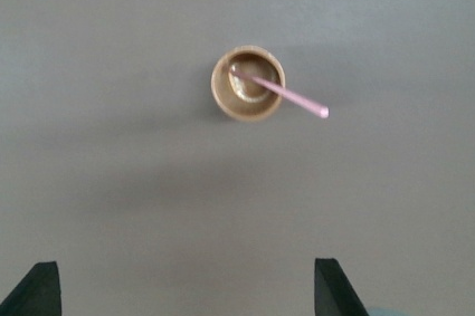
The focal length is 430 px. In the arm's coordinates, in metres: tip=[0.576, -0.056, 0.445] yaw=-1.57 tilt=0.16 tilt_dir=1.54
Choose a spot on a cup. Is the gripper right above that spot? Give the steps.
Cup: pixel (247, 102)
Spot straight below the gripper: (255, 117)
Offset right in the picture ≈ -0.009 m
Offset up in the picture ≈ 0.024 m
Picture right, in the arm's axes = (cos(yaw), sin(yaw)) = (cos(-1.57), sin(-1.57)) = (0.001, -1.000)
Picture up, in the arm's axes = (-sin(yaw), cos(yaw)) = (1.000, 0.001)
Move = offset right × picture right + offset up × picture up = -0.009 × (0.001, -1.000) + 0.024 × (1.000, 0.001) = (0.024, 0.009) m
Target = tip + move = (0.576, -0.056) + (0.024, 0.009) = (0.600, -0.047) m
Distance to move = √(0.024² + 0.009²) = 0.026 m
Lined up (within 0.02 m)? 0.026 ≥ 0.02, so no
